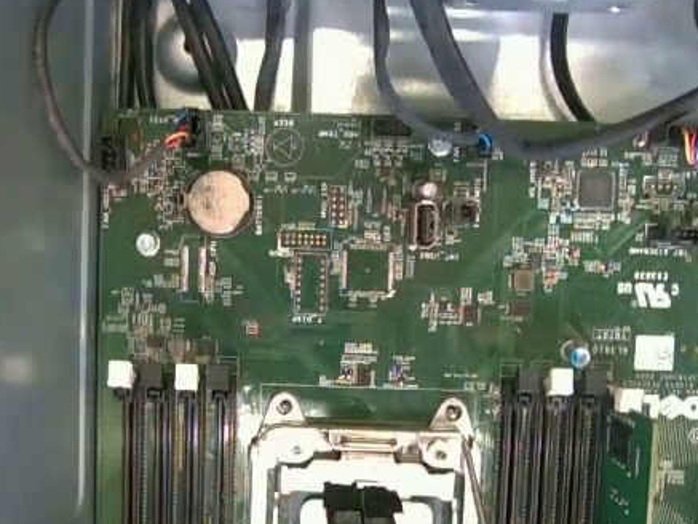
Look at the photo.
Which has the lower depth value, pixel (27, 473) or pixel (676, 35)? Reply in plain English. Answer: Pixel (27, 473), it seems.
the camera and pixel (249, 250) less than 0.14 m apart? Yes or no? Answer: No
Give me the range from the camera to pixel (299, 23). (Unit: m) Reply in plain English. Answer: Roughly 0.222 m from the viewpoint.
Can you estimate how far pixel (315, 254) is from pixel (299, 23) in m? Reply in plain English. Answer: Around 0.083 m, point to point.
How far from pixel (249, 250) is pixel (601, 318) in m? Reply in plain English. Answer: Estimated: 0.120 m.
